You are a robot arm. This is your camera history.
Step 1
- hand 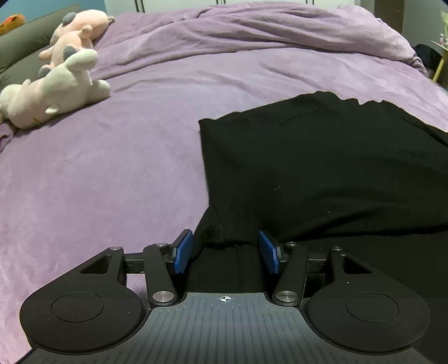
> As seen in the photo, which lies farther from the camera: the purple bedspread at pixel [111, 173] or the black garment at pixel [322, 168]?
The purple bedspread is the farther one.
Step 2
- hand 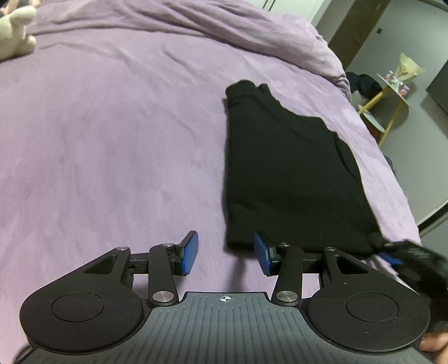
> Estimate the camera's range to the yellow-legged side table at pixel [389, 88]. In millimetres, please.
The camera is 1311 mm from the yellow-legged side table at pixel [389, 88].
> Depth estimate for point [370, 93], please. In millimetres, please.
Roughly 1602 mm from the viewpoint.
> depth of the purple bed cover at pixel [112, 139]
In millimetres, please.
210 mm.
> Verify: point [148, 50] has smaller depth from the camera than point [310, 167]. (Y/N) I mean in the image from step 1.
N
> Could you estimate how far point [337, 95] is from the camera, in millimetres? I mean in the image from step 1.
I'd say 296 mm.
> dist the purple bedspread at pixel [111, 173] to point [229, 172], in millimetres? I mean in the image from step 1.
Looks like 146 mm.
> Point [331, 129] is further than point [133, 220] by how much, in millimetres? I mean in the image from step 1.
Point [331, 129] is farther by 36 mm.
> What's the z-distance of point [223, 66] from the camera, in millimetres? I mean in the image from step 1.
The camera is 430 mm from point [223, 66].
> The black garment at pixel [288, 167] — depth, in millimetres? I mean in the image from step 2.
240 mm from the camera.
